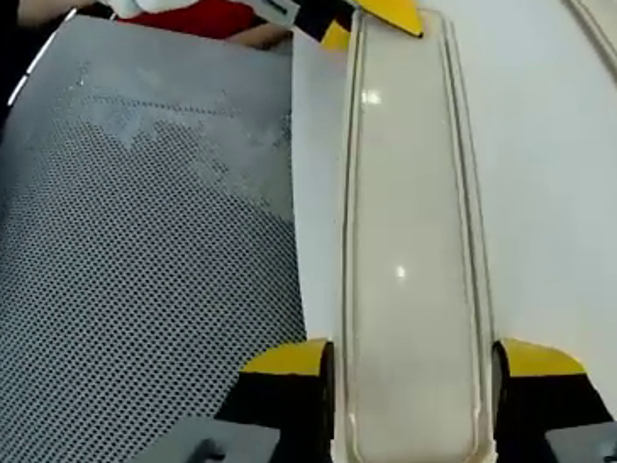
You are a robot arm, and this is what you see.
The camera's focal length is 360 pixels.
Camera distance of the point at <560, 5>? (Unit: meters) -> around 0.115 meters
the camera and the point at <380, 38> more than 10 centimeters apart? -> yep
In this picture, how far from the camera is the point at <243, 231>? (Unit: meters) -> around 0.251 meters
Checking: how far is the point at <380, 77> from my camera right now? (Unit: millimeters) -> around 161 millimeters
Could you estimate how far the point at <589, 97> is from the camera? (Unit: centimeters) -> around 10.2 centimeters
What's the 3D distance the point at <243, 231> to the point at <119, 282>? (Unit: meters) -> around 0.096 meters
